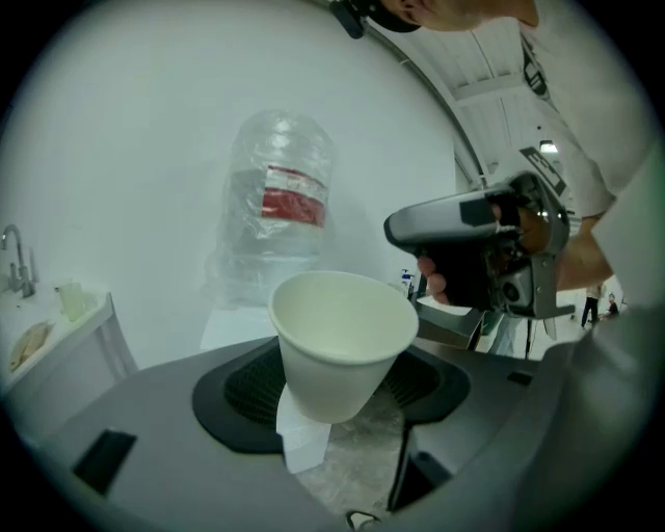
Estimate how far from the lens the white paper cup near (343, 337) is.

Approx. 9.2 centimetres

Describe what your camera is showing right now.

A white cup sits between the dark pads of a gripper, with a large plastic-wrapped water bottle by a white wall behind it, a small sink on the left and a person holding a handheld device on the right.

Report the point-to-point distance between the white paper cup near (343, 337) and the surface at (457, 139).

Approx. 248.8 centimetres

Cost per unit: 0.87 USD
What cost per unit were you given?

0.87 USD per unit

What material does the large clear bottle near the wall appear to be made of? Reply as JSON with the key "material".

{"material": "plastic"}

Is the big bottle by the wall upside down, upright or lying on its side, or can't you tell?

It is standing vertically rather than lying on its side, but I can't tell which end is up.

